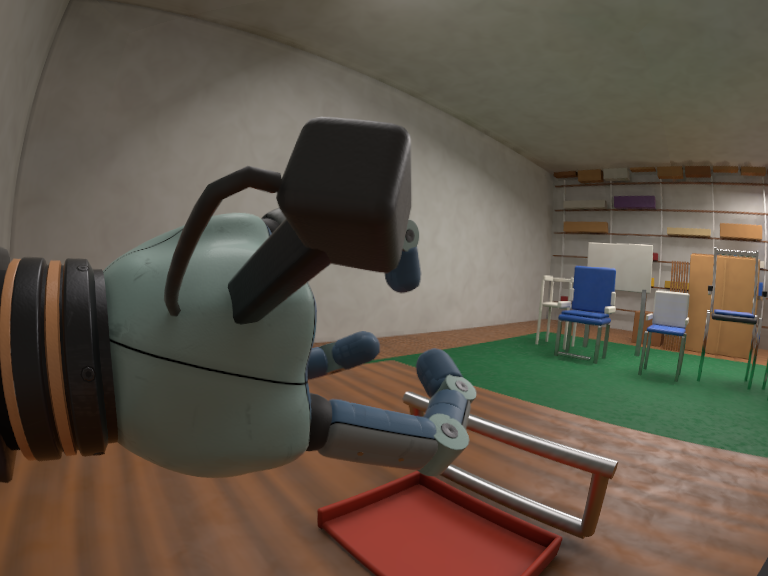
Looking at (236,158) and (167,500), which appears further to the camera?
(236,158)

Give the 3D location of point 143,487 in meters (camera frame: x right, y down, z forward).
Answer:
(-0.232, 0.192, 0.276)

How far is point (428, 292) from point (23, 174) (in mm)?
5430

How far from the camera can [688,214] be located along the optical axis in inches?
237.50

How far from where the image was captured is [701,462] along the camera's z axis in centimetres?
33.8

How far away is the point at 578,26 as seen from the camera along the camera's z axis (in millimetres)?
2838

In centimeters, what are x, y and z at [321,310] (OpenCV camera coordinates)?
(-75.7, 27.2, 451.8)

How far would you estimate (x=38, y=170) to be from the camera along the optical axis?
2285mm

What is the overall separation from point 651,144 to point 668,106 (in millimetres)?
1666

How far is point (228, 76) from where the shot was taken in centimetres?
341.3

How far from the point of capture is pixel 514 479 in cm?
36.5

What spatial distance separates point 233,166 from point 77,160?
5.434ft

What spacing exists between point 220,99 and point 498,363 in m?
4.13

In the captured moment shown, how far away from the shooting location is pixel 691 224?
5993 mm

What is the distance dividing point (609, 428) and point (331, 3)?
406.0 cm

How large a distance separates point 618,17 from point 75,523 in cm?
443.8

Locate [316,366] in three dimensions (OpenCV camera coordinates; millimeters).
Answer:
(-38, 44, 207)

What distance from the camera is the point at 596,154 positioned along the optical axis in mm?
6492

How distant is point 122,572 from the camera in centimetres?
16.6

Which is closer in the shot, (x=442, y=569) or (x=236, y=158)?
(x=442, y=569)

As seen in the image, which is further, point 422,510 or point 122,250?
point 122,250

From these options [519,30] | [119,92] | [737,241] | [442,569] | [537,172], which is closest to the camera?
[442,569]

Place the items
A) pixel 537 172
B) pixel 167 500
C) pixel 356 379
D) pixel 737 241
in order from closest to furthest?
pixel 167 500, pixel 356 379, pixel 737 241, pixel 537 172
